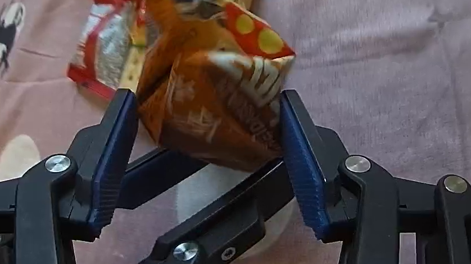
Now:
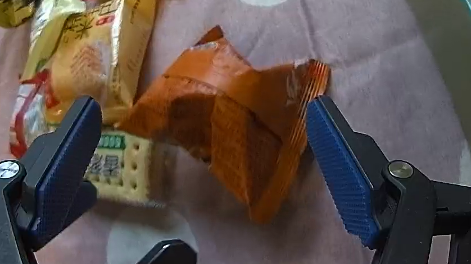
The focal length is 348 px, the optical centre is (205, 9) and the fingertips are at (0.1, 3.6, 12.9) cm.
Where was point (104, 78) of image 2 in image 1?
out of view
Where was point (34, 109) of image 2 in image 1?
[111, 29]
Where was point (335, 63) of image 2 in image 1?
[449, 16]
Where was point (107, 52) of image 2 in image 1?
out of view
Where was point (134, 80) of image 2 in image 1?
[248, 7]
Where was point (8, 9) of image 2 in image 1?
out of view
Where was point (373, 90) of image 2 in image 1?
out of view
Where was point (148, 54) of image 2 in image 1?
out of view
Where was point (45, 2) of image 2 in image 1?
out of view
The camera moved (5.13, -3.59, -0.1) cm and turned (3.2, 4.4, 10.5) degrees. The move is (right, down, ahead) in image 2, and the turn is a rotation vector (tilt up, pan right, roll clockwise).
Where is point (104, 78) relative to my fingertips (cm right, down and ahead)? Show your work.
Match in image 1: out of view, so can't triangulate
Depth by eye ≈ 19.0 cm
Right of the camera ≈ -5.7 cm
Down from the camera ≈ 3.9 cm
Offset = (right, down, depth) - fingertips = (-5.7, 3.9, 19.0) - (0.1, 3.6, 12.9) = (-5.8, 0.3, 6.1) cm
Between the fingers? no
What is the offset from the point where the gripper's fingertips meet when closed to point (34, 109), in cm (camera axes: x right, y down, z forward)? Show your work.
Match in image 1: (111, 29)
Lens distortion: too large to triangulate
Depth by eye ≈ 23.7 cm
Right of the camera ≈ -13.1 cm
Down from the camera ≈ 7.7 cm
Offset = (right, down, depth) - fingertips = (-13.1, 7.7, 23.7) - (0.1, 3.6, 12.9) = (-13.2, 4.1, 10.8) cm
Between the fingers? no
